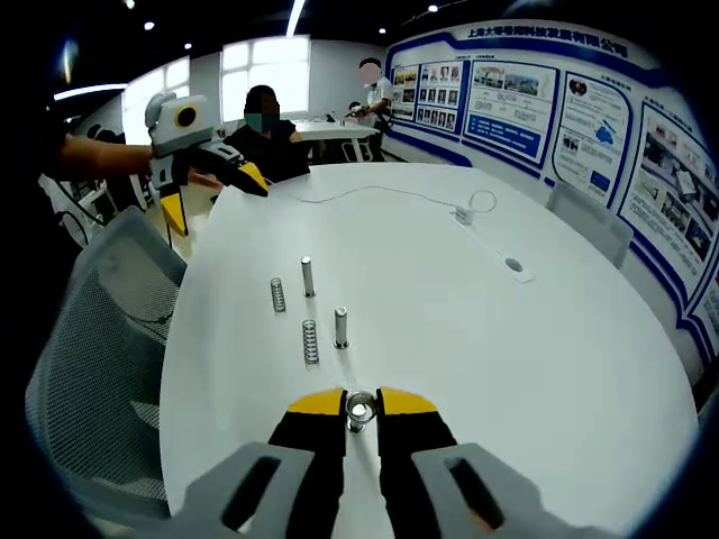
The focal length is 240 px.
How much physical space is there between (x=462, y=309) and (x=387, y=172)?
2.034 feet

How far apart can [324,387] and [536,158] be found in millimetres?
2422

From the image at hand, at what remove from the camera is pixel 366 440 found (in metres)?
0.18

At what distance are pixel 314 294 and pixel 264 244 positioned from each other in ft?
0.54

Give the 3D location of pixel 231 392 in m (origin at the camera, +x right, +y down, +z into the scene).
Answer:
(-0.138, 0.119, 0.199)

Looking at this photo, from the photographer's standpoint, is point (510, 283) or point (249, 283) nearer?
point (249, 283)

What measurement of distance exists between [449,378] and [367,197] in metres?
0.48

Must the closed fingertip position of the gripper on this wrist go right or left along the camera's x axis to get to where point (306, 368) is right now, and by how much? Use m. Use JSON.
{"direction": "left", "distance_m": 0.065}

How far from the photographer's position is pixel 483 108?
1.86 metres

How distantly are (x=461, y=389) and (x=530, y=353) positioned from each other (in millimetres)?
127

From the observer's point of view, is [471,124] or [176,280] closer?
[176,280]

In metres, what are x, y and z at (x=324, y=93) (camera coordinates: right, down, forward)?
(-0.741, -3.460, 3.396)

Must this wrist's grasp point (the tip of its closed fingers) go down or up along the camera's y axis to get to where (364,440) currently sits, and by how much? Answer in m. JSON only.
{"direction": "down", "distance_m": 0.086}

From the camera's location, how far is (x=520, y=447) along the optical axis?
6.26 inches

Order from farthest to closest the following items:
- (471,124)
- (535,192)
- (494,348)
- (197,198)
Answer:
1. (197,198)
2. (471,124)
3. (535,192)
4. (494,348)

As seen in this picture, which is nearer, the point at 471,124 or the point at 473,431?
the point at 473,431

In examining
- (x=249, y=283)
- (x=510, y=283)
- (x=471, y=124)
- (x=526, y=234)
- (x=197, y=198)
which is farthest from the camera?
(x=197, y=198)

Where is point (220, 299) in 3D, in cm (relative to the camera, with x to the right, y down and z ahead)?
(-20.5, 3.0, 29.4)

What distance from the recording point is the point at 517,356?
24.9 cm

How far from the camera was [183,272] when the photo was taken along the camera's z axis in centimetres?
33.8

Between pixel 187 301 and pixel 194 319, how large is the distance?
0.152ft

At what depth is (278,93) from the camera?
312.8 centimetres

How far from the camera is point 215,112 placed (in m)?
2.91

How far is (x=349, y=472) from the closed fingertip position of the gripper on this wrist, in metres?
0.11

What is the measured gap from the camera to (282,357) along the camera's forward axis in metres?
0.24

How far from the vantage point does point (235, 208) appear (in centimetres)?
51.8

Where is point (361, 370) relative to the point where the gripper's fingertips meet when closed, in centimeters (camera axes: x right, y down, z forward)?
(-0.7, 3.5, 11.1)
